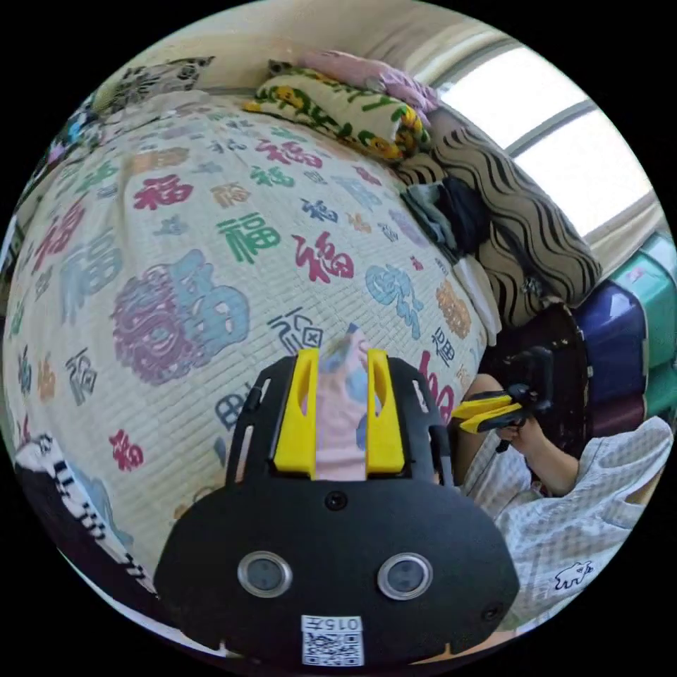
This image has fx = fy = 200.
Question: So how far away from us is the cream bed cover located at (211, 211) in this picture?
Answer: Maybe 9.8 in.

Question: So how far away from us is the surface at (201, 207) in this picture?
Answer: Maybe 9.5 in.

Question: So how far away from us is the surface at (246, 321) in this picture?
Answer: Maybe 9.3 in.

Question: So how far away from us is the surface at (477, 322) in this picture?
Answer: Maybe 23.2 in.

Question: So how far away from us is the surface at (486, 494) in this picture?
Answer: Maybe 11.3 in.

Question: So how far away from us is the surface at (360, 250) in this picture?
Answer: Maybe 15.0 in.

